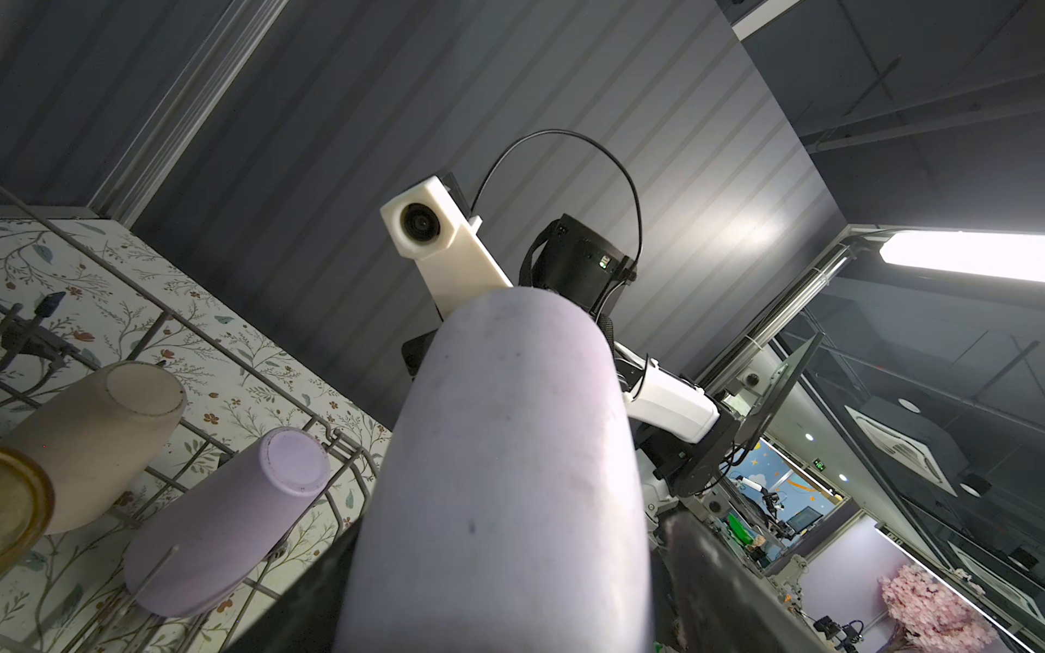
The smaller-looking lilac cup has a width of 0.073 m.
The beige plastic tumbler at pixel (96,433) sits 0.240 m from the camera.
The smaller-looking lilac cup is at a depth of 0.265 m.
